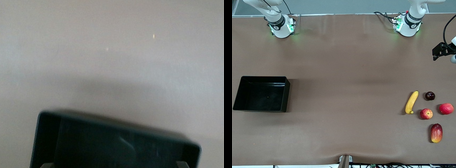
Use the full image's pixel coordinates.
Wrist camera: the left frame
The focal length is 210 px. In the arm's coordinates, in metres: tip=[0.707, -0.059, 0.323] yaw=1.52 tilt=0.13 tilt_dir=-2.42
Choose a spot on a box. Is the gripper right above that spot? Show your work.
Box: at (117, 154)
Where the gripper would land: (136, 112)
Offset right in the picture ≈ -0.046 m
Offset up in the picture ≈ -0.097 m
Picture right, in the arm's axes = (cos(yaw), sin(yaw)) = (cos(1.52), sin(1.52)) = (0.051, 0.999)
Picture up, in the arm's axes = (-sin(yaw), cos(yaw)) = (-0.999, 0.051)
Move = offset right * picture right + offset up * picture up = -0.046 * (0.051, 0.999) + (-0.097) * (-0.999, 0.051) = (0.095, -0.051) m
New position = tip + move = (0.707, -0.059) + (0.095, -0.051) = (0.802, -0.110) m
Length of the move = sqrt(0.095^2 + (-0.051)^2) = 0.108 m
Lined up (within 0.02 m)? 0.108 >= 0.02, so no
